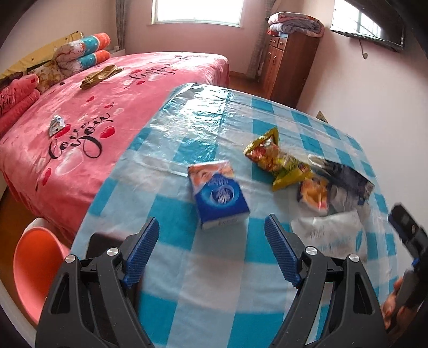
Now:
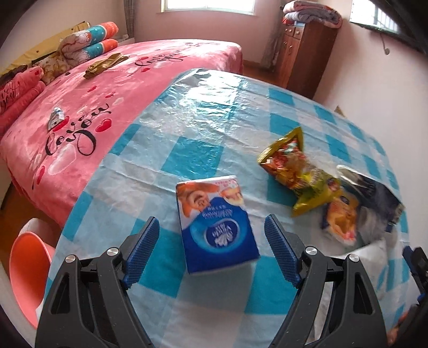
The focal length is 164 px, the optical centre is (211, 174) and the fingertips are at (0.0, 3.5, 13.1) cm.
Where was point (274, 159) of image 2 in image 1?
[256, 151]
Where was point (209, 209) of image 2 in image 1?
[212, 180]
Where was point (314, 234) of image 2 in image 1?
[292, 205]
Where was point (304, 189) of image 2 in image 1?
[279, 170]
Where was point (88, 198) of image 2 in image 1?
[112, 183]
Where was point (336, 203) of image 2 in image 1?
[308, 181]
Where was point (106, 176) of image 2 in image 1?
[129, 165]
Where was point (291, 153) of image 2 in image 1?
[268, 146]
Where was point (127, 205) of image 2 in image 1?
[147, 185]
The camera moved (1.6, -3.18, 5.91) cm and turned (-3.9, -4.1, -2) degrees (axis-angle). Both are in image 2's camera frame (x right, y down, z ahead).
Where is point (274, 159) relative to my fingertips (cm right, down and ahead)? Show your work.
In image 1: (256, 151)
Lens distortion: small
With the camera's turn undone = (256, 151) rotated by (3.9, 4.1, 2) degrees = (271, 141)
Parallax in y = 141 - 159 = -18 px
Pixels from centre = 141 - 174 = -33 px
Depth = (focal length * move down - pixels from centre * move ahead) / parallax = (164 * (-3.18) - (-33) * 5.91) / (-18) = (-521.52 - (-195.03)) / (-18) = -326.49 / (-18) = 18.1 cm
Right of the camera: about 7.3 cm
Down from the camera: about -1.8 cm
Offset = (right, down, depth) - fingertips = (7.3, -1.8, 18.1) - (0.0, 3.5, 13.1) = (7.3, -5.3, 5.0) cm
If I closed now, would that point be between the fingertips? no
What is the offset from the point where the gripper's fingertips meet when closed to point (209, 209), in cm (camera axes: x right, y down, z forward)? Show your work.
In image 1: (212, 180)
Lens distortion: small
With the camera's turn undone = (212, 180) rotated by (3.9, 4.1, 2) degrees = (224, 169)
Parallax in y = 169 - 209 = -40 px
Pixels from centre = 169 - 174 = -5 px
Depth = (focal length * move down - pixels from centre * move ahead) / parallax = (164 * (-3.18) - (-5) * 5.91) / (-40) = (-521.52 - (-29.55)) / (-40) = -491.97 / (-40) = 12.3 cm
Right of the camera = (x - centre x) * depth / focal length = (209 - 211) * 12.3 / 164 = -0.2 cm
Down from the camera = (y - centre y) * depth / focal length = (209 - 174) * 12.3 / 164 = 2.6 cm
Offset = (right, down, depth) - fingertips = (-0.2, 2.6, 12.3) - (0.0, 3.5, 13.1) = (-0.2, -0.9, -0.8) cm
If I closed now, would that point be between the fingertips? maybe
